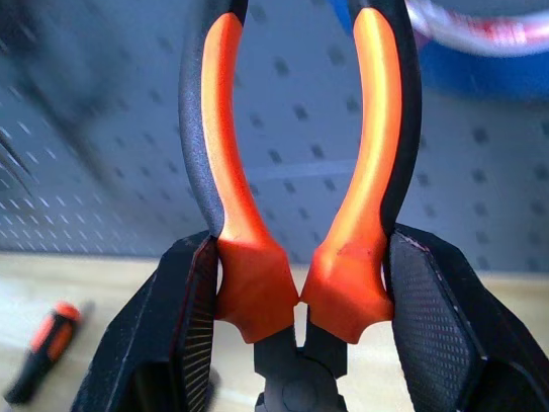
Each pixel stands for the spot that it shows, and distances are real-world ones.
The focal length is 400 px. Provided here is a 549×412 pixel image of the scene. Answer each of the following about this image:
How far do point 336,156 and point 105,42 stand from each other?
13.8 centimetres

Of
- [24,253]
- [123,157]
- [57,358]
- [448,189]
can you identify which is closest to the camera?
[448,189]

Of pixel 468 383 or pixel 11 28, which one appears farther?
pixel 11 28

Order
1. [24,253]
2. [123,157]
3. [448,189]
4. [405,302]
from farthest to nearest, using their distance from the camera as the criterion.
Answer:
[24,253] → [123,157] → [448,189] → [405,302]

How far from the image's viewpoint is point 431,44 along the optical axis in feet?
0.49

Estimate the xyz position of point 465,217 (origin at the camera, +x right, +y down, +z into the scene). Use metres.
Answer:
(0.106, 0.006, 0.224)

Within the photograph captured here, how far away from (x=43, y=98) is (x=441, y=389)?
277 millimetres

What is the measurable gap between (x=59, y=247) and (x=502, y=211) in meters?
0.43

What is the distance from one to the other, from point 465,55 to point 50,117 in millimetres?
253

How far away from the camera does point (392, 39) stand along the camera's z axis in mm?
91

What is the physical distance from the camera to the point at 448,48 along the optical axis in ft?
0.48

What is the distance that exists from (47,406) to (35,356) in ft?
0.15

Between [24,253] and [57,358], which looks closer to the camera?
[57,358]

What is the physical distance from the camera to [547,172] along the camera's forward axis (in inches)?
7.40

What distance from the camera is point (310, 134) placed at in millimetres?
219

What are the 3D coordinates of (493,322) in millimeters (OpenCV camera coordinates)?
(34, 18, 63)

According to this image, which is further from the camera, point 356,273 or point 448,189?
point 448,189

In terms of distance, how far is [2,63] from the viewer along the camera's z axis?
0.24 meters

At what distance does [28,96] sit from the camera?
25.7cm

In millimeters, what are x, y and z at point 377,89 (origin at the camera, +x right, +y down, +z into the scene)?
(23, -26, 90)

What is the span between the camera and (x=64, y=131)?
274 mm

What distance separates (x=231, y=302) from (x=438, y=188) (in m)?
0.16

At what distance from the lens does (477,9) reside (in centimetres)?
13.8
